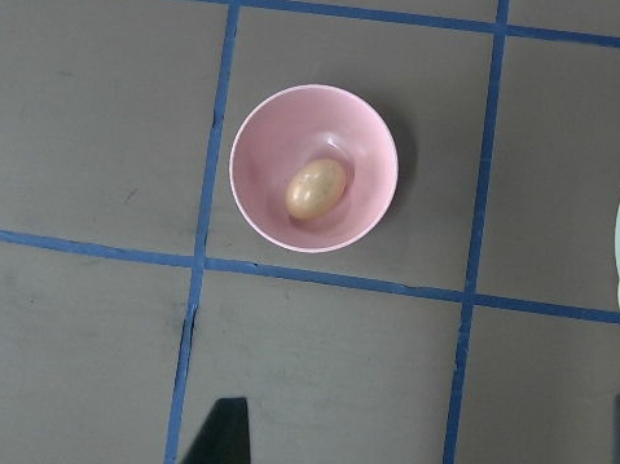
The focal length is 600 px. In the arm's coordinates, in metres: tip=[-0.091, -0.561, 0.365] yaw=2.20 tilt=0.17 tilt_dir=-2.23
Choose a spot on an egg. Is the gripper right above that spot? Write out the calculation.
Egg: pixel (316, 188)
Where the gripper would land: (416, 287)
Gap right in the image ≈ -0.084 m
Gap up in the image ≈ 0.086 m
Image right, in the arm's axes = (cos(yaw), sin(yaw)) = (cos(2.20), sin(2.20)) = (-0.589, 0.808)
Image up, in the arm's axes = (-sin(yaw), cos(yaw)) = (-0.808, -0.589)
Move = gap right × image right + gap up × image up = -0.084 × (-0.589, 0.808) + 0.086 × (-0.808, -0.589) = (-0.020, -0.119) m
Target = tip + move = (-0.091, -0.561) + (-0.020, -0.119) = (-0.111, -0.680) m
Length of the move = √((-0.020)² + (-0.119)²) = 0.121 m
Lined up (within 0.02 m)? 0.121 ≥ 0.02, so no
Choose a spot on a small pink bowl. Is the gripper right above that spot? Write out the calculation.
Small pink bowl: pixel (313, 122)
Where the gripper would land: (416, 287)
Gap right in the image ≈ -0.086 m
Gap up in the image ≈ 0.143 m
Image right, in the arm's axes = (cos(yaw), sin(yaw)) = (cos(2.20), sin(2.20)) = (-0.589, 0.808)
Image up, in the arm's axes = (-sin(yaw), cos(yaw)) = (-0.808, -0.589)
Move = gap right × image right + gap up × image up = -0.086 × (-0.589, 0.808) + 0.143 × (-0.808, -0.589) = (-0.065, -0.154) m
Target = tip + move = (-0.091, -0.561) + (-0.065, -0.154) = (-0.156, -0.715) m
Length of the move = √((-0.065)² + (-0.154)²) = 0.167 m
Lined up (within 0.02 m)? 0.167 ≥ 0.02, so no
